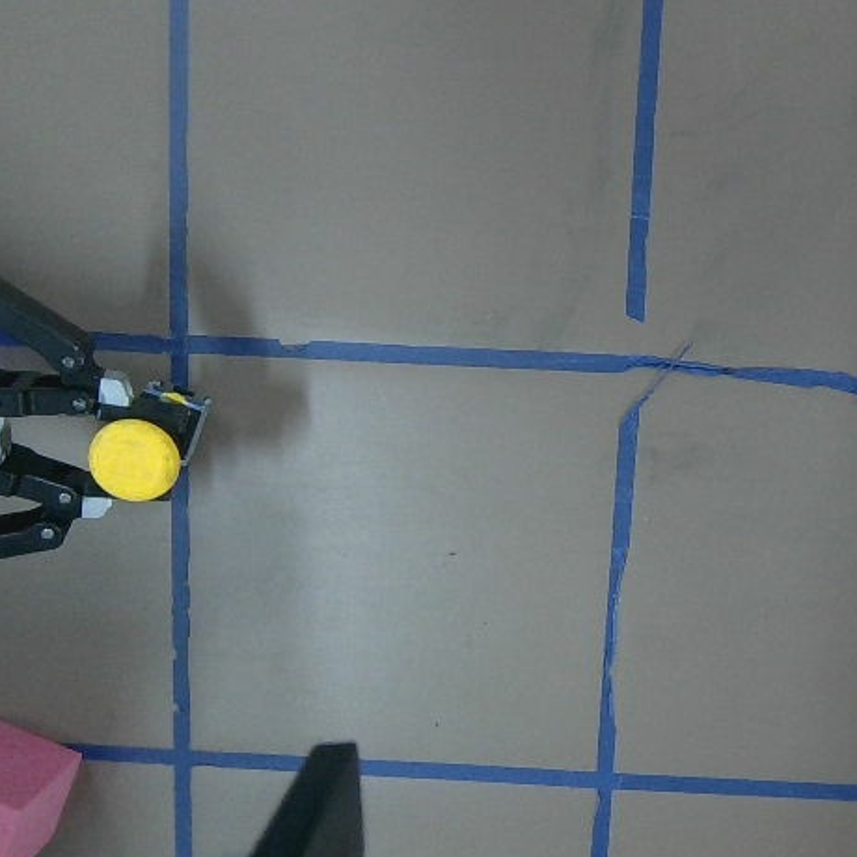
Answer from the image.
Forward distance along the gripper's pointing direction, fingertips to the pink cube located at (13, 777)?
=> 28 cm
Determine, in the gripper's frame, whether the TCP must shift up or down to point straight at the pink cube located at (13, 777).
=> down
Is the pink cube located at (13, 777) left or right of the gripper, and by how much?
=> left: 30 cm
